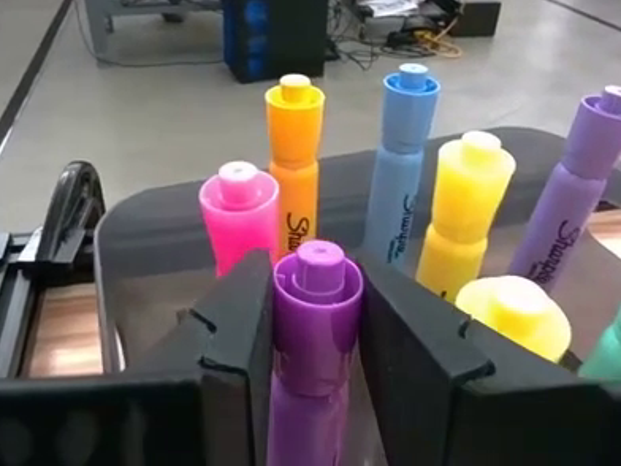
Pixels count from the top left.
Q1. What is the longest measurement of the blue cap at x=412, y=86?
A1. 3.0 centimeters

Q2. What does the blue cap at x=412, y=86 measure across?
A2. 1.6 centimeters

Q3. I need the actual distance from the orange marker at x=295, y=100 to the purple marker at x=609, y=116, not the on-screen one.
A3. 9.6 centimeters

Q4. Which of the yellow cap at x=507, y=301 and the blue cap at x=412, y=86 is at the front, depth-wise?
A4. The yellow cap

